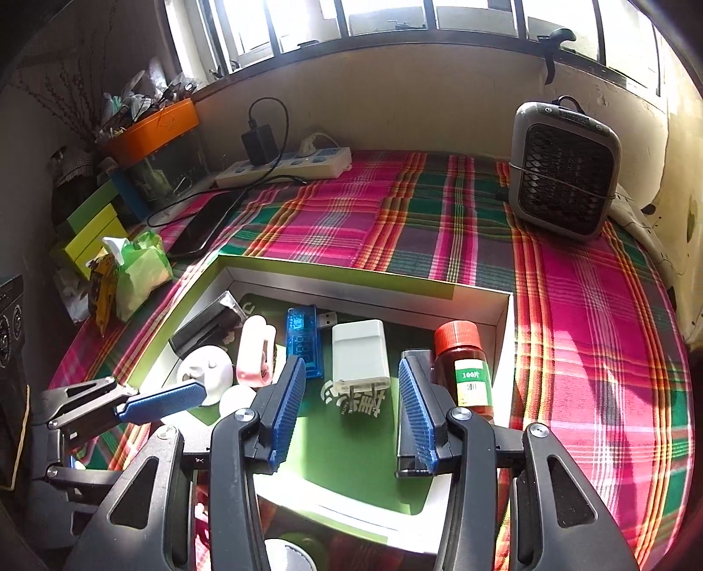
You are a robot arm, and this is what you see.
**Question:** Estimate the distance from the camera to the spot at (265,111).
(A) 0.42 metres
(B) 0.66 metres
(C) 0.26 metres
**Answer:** (A) 0.42 metres

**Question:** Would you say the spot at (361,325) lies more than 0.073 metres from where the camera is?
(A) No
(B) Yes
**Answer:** (B) Yes

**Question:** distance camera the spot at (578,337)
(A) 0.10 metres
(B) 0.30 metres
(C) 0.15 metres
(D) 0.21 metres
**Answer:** (C) 0.15 metres

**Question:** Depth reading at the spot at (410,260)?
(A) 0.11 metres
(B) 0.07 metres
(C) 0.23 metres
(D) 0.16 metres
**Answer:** (C) 0.23 metres

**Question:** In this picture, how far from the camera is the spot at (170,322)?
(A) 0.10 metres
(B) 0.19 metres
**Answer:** (B) 0.19 metres

